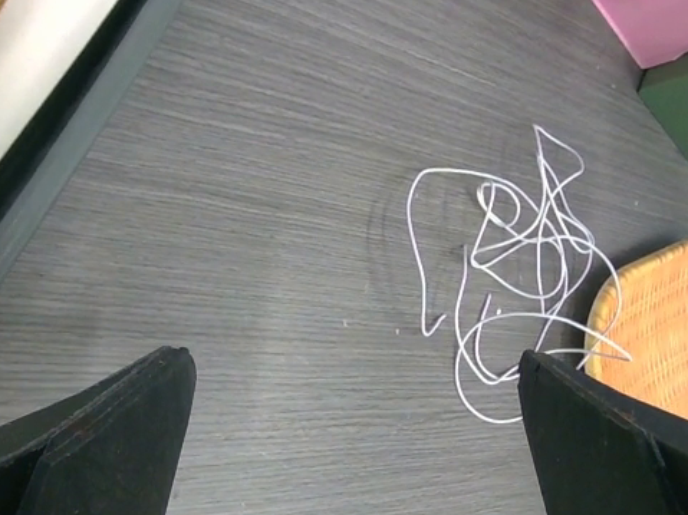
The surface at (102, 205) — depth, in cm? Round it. The camera is 24 cm from the surface at (102, 205).
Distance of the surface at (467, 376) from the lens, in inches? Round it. Estimated at 13 in.
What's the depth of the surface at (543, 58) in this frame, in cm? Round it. Its depth is about 38 cm.
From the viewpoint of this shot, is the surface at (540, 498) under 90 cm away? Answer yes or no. Yes
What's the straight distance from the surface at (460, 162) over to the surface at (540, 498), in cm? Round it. ~23 cm
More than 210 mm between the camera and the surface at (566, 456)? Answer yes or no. No
